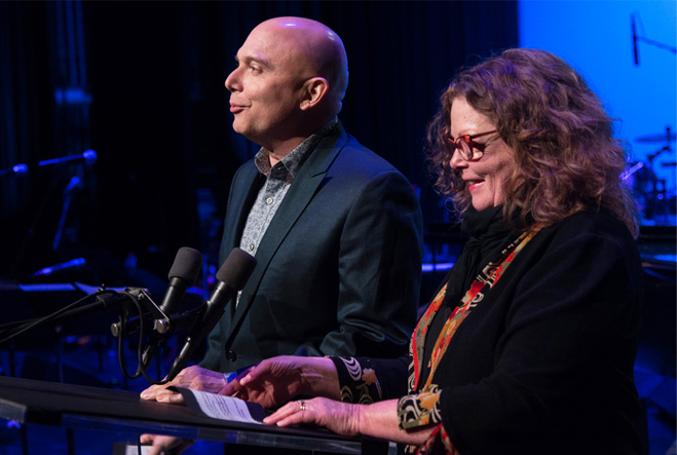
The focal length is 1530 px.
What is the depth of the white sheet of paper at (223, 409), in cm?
228.8
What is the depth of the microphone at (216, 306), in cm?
230.2
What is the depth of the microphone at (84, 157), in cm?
550.8
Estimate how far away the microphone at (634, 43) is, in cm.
632.5
